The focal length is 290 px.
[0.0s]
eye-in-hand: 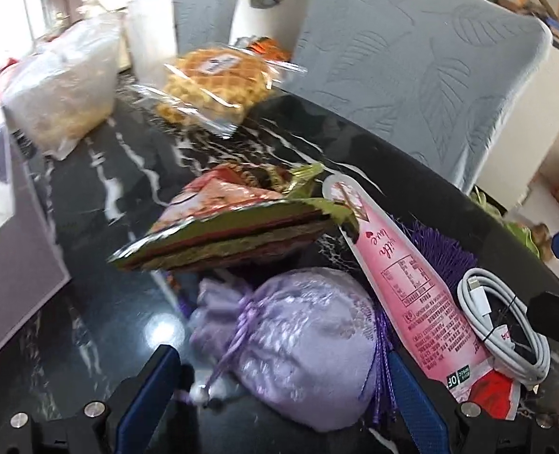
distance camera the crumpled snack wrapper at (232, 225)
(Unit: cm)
9.0 centimeters or so.
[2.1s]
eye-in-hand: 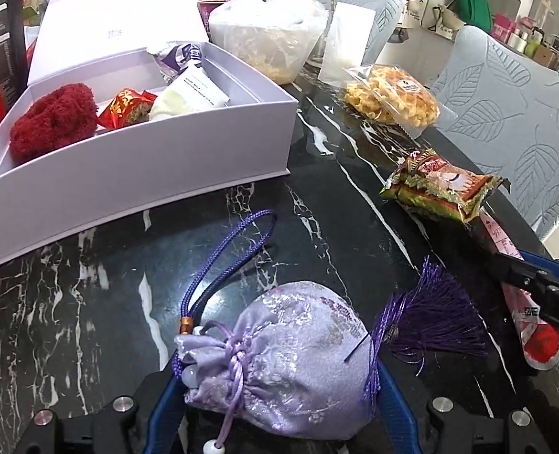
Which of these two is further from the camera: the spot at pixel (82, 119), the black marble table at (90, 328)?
My answer is the spot at pixel (82, 119).
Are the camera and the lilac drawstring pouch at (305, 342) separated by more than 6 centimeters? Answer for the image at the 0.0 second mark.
yep
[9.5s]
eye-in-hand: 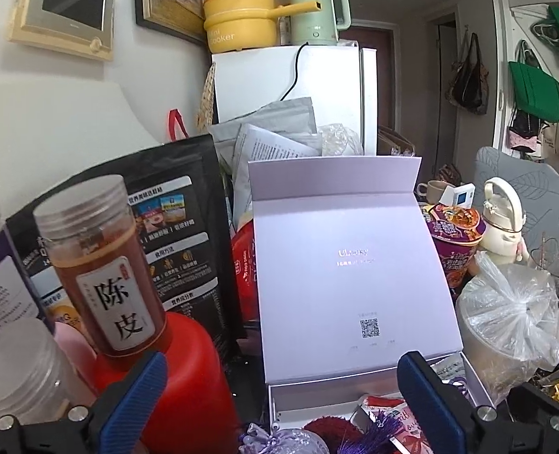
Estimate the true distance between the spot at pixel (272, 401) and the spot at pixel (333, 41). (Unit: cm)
About 96.1 centimeters apart.
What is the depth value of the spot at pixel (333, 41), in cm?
It's roughly 79.5 centimeters from the lens.
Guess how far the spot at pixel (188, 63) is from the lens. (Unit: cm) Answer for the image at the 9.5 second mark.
Looks like 80.4 centimeters.
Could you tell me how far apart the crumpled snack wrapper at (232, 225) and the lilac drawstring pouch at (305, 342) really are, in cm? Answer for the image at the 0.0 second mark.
It comes to 4.3 centimeters.
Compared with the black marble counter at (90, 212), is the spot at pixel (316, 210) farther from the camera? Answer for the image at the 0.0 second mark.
nope
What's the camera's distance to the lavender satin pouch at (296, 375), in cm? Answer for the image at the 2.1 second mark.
8.0 centimeters.
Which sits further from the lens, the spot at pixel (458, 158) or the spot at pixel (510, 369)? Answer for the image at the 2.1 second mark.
The spot at pixel (458, 158) is more distant.
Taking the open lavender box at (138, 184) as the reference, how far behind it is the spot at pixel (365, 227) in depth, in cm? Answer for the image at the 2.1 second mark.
By about 2.8 centimeters.
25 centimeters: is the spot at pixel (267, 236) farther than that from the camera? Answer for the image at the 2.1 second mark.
nope
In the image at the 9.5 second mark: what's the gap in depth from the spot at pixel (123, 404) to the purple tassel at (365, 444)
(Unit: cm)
By about 12.5 centimeters.
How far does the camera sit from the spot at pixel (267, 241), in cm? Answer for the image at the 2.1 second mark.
Roughly 16.7 centimeters.
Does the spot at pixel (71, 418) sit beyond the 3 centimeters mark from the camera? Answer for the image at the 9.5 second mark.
yep
